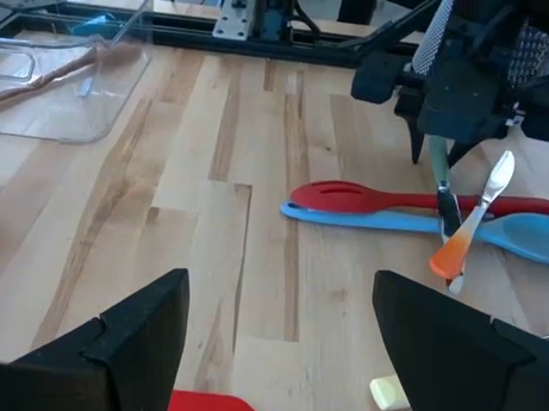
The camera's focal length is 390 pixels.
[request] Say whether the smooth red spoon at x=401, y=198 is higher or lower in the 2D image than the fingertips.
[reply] higher
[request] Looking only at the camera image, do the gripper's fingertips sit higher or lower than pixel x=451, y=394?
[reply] higher
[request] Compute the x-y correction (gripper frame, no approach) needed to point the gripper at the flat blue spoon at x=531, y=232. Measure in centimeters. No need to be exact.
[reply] right 24 cm and down 7 cm
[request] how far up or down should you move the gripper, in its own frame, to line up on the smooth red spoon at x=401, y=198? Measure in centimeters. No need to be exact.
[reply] down 5 cm
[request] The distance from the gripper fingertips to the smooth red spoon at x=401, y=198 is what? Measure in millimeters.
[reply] 279 mm
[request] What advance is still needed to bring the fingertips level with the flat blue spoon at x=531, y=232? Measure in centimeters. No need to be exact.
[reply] 22 cm
